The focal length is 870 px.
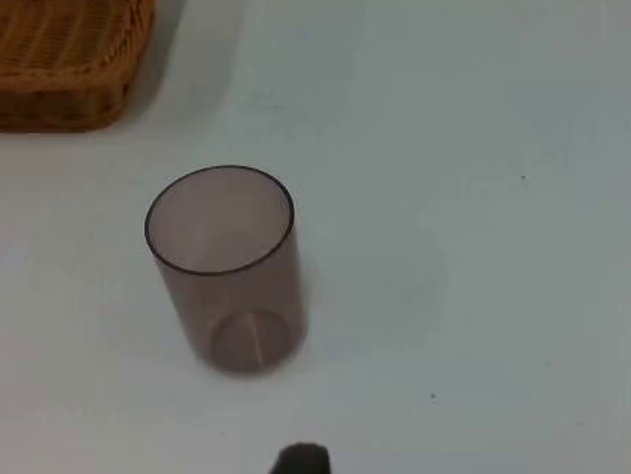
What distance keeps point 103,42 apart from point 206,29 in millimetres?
76

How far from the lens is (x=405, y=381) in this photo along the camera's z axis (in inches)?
17.47

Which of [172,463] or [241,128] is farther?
[241,128]

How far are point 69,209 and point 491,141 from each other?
0.888 feet

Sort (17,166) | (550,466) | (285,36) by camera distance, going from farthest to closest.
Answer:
(285,36) > (17,166) > (550,466)

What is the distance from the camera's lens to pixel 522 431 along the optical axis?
1.372 feet

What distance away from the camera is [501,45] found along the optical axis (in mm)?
638

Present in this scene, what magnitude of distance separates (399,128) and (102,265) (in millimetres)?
211

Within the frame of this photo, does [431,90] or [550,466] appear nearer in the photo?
[550,466]

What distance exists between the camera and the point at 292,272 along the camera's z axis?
0.41 meters

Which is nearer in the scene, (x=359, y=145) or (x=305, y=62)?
(x=359, y=145)

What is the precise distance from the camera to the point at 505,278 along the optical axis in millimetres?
485

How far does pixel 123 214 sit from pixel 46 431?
0.15 metres

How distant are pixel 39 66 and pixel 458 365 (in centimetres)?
38.3

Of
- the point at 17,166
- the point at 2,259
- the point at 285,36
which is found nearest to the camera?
the point at 2,259

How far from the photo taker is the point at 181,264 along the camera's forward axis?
428mm

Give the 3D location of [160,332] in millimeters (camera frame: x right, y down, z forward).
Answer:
(-84, 52, 480)

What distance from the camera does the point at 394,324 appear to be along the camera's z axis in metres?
0.47

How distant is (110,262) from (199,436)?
0.443 ft

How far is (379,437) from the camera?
0.42 meters

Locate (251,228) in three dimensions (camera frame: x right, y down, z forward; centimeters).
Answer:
(-3.2, -0.4, 44.0)

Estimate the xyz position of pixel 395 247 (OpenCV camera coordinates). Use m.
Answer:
(0.047, 0.006, 0.509)

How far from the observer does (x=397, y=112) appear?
1.951ft
